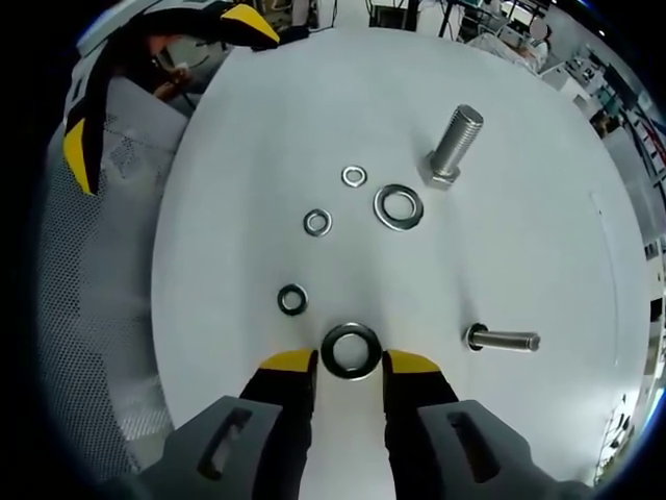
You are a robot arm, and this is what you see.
### Checking: how far is the surface at 394,335 from my camera right now?
0.123 meters.

### Which object has the greater depth, the surface at 401,80 or the surface at 238,351?
The surface at 401,80.

### Is it the case that the surface at 437,359 lies farther from the camera than the surface at 208,189? Reply YES or NO.
NO.

